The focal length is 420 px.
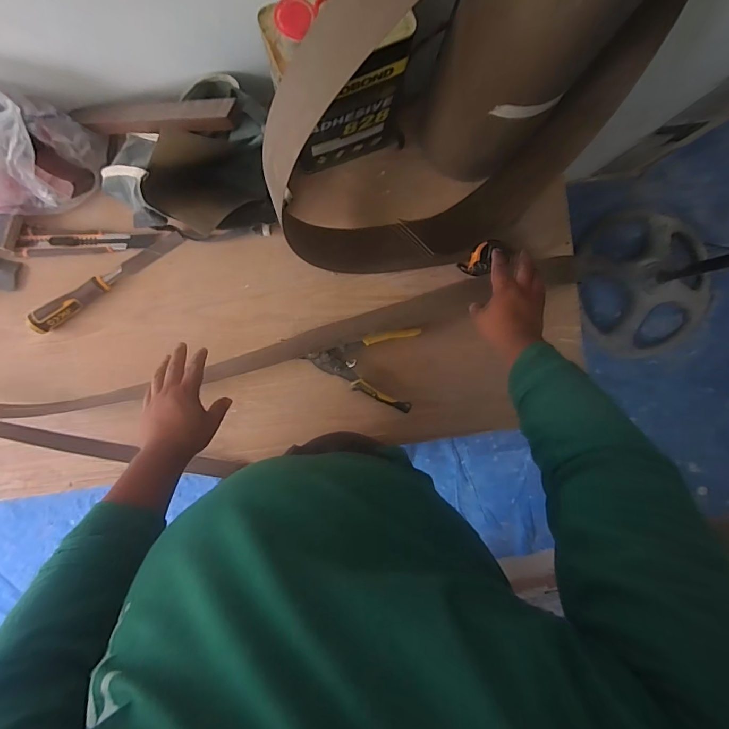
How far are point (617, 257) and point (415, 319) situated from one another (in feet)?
3.275

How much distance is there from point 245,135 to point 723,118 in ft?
4.149

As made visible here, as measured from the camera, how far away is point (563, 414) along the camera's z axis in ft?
1.333

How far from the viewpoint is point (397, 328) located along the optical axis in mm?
703

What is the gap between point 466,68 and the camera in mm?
508

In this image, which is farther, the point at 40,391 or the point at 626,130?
the point at 626,130

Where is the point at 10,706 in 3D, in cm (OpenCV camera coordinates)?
(-24.2, 23.4, 28.6)

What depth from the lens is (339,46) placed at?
39.4 cm

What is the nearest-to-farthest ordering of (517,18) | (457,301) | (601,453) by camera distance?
1. (601,453)
2. (517,18)
3. (457,301)

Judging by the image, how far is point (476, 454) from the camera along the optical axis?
140.1 centimetres

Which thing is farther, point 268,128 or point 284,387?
point 284,387

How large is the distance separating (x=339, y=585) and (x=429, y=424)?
0.545 metres

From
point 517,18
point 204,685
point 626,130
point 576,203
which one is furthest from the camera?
point 576,203

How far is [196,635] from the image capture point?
23.2 cm

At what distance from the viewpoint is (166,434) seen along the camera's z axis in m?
0.497

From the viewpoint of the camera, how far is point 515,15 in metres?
0.413

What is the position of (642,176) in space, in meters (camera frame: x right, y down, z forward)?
(0.974, -0.661, 1.466)

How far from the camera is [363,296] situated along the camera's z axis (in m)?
0.731

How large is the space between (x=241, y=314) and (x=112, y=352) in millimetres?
225

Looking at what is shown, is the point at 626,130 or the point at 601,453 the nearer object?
the point at 601,453

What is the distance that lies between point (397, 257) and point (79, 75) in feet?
1.850

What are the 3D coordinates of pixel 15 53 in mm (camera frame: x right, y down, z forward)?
(-490, -436, 587)

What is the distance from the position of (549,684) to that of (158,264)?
74.4cm
